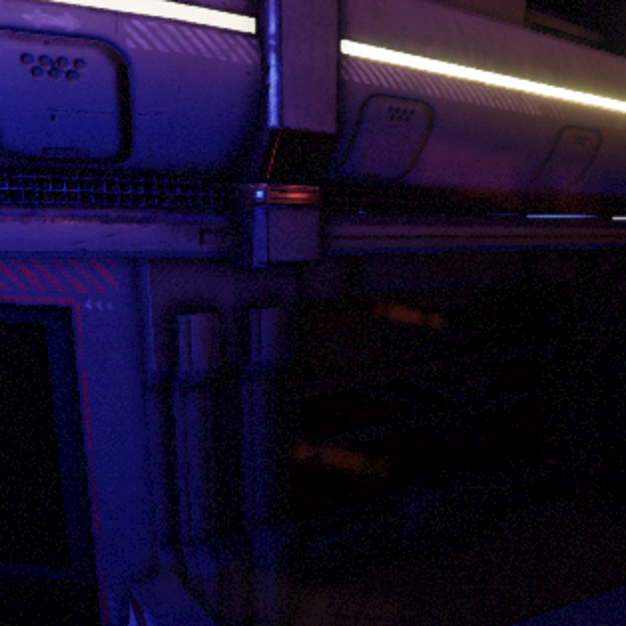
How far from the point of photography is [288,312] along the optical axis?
476cm

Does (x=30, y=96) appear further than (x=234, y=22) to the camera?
No

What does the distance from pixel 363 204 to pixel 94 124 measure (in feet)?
6.22

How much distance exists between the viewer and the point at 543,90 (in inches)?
192

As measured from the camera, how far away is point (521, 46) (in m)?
4.73

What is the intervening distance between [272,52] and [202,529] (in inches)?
126

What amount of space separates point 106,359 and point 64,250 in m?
1.11

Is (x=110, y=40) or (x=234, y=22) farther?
(x=234, y=22)

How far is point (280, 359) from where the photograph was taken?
184 inches

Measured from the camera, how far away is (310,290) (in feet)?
16.5

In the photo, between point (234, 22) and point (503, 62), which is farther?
point (503, 62)

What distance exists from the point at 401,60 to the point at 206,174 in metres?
1.43

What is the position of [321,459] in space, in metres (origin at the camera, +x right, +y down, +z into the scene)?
(0.10, 1.35, 5.73)

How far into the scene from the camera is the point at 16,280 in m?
4.57

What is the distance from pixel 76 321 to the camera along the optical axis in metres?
4.52

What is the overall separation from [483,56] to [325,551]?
4.21 metres

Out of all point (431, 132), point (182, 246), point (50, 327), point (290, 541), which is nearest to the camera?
point (182, 246)

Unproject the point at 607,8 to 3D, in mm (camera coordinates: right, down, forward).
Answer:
(3048, -3089, 6610)

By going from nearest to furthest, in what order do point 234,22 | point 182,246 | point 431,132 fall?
1. point 234,22
2. point 182,246
3. point 431,132

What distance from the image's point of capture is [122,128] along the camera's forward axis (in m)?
3.45

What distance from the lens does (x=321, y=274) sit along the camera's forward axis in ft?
16.6

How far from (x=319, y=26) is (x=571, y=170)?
2.75 meters

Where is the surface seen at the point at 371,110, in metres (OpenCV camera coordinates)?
(0.38, -1.21, 4.01)
